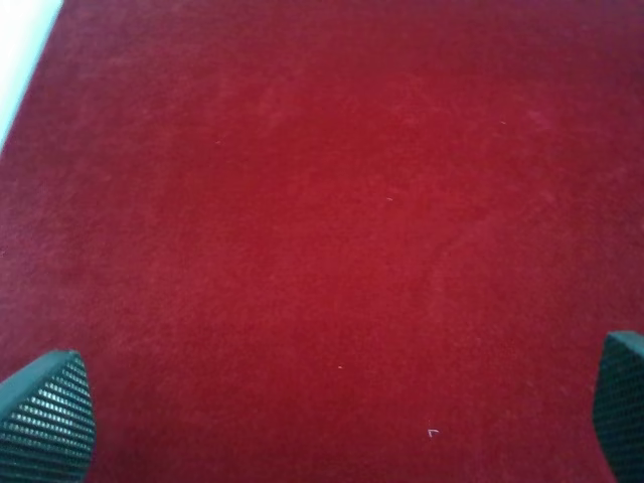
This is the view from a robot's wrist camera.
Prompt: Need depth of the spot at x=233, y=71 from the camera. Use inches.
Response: 20.7in, roughly.

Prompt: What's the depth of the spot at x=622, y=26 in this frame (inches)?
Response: Estimated at 21.7in.

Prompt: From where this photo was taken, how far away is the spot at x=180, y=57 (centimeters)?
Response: About 53.6cm.

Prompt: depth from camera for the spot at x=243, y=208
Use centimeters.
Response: Depth: 44.4cm.

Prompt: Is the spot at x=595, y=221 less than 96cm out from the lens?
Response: Yes

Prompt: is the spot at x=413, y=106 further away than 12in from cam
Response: Yes

